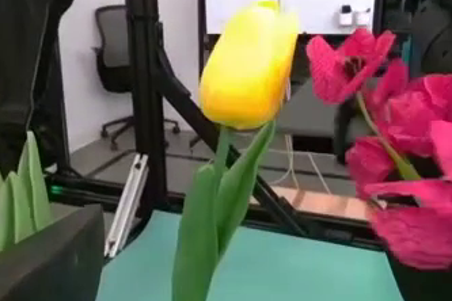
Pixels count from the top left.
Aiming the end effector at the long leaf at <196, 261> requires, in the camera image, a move down.
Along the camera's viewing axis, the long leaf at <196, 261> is 17cm out.
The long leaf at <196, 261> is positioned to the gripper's left.
